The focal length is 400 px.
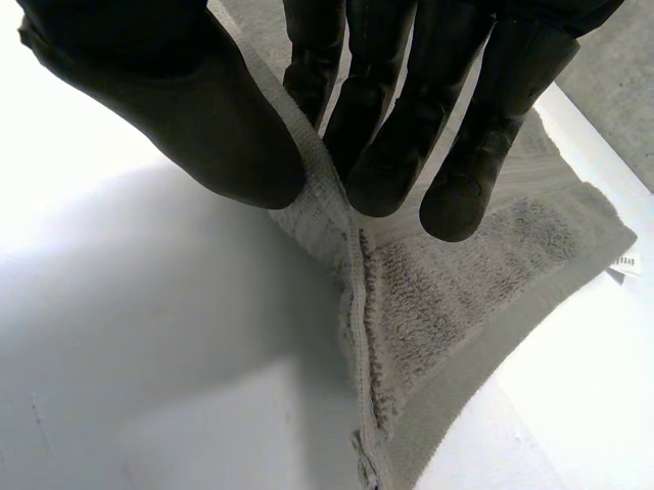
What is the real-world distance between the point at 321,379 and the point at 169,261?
0.205ft

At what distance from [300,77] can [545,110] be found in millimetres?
472

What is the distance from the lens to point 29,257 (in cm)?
10.7

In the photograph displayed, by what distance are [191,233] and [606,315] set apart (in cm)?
28.1

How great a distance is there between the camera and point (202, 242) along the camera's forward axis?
0.136m

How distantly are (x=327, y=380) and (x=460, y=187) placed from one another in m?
0.076

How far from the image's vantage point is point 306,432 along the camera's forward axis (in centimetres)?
12.3

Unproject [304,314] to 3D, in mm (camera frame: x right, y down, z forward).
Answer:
(-7, 26, 142)

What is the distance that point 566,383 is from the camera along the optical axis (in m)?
0.211

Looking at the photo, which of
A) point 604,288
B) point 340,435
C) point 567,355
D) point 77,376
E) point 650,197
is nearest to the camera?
point 77,376

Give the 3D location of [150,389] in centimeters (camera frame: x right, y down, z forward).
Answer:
(-4.6, 3.9, 10.6)

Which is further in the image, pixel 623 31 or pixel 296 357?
pixel 623 31

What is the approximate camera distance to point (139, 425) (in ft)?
0.330

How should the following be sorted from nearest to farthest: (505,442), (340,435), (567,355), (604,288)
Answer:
(340,435)
(505,442)
(567,355)
(604,288)

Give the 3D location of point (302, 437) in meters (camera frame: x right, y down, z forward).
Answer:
(-0.006, 0.059, 0.121)

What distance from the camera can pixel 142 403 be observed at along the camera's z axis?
10.3 cm

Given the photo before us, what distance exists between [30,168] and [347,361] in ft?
0.389

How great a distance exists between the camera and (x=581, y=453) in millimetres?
189

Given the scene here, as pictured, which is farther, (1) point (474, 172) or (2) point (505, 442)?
(2) point (505, 442)

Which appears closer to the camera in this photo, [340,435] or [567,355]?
[340,435]

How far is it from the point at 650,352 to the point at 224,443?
31.0 cm

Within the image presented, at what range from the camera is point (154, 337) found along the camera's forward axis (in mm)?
113

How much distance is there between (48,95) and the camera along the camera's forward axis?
13.8 cm
